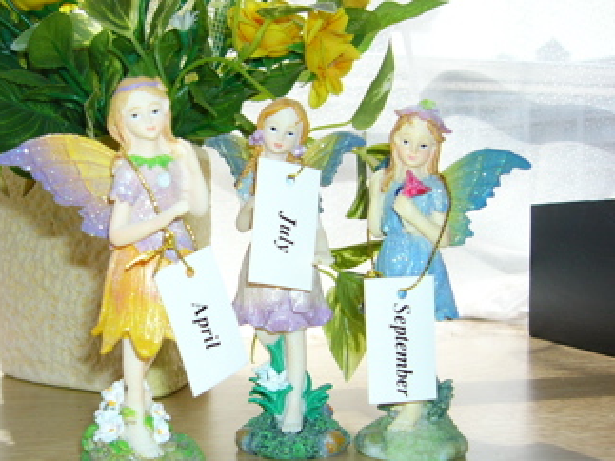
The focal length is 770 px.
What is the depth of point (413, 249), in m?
0.29
